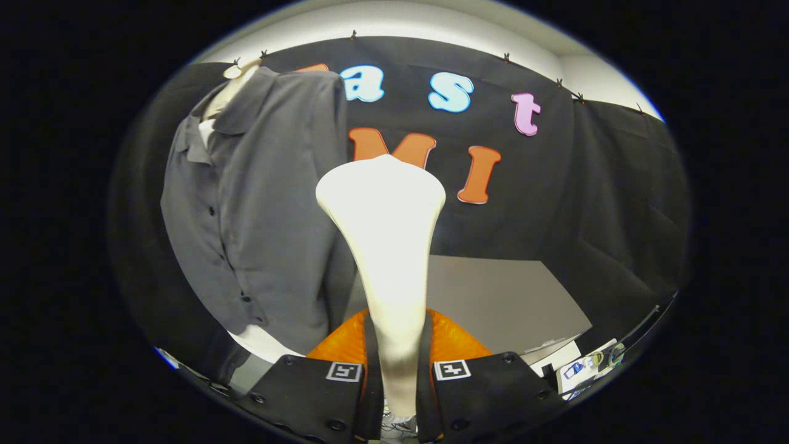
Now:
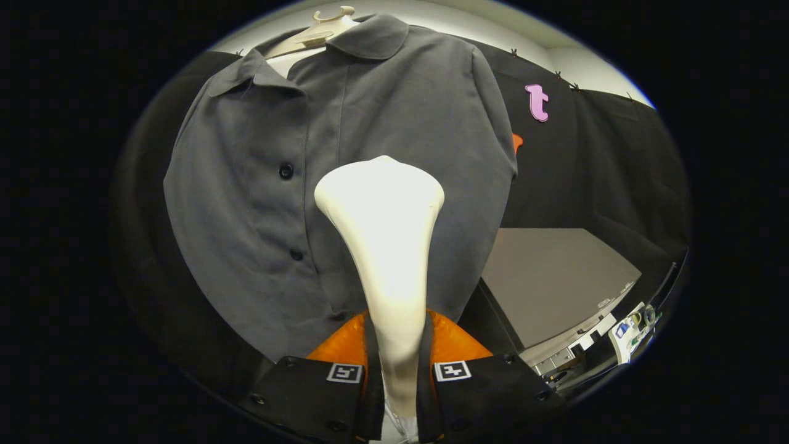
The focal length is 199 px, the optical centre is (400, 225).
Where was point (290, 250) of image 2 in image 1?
[217, 254]
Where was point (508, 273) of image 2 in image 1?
hidden
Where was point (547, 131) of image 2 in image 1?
[533, 146]
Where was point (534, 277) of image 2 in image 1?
hidden
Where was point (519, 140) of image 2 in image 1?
[496, 156]
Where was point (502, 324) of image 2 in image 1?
hidden
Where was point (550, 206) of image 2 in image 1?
[530, 228]
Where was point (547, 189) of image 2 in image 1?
[528, 210]
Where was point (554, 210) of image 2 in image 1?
[535, 232]
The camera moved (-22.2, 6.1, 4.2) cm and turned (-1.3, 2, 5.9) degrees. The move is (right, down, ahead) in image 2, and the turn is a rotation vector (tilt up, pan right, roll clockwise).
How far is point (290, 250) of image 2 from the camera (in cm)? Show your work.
Match in image 1: (217, 254)
Lens distortion: too large to triangulate
Depth by eye ≈ 18.9 cm
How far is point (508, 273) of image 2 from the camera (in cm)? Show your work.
Match in image 1: hidden, so can't triangulate
Depth by eye ≈ 28.1 cm
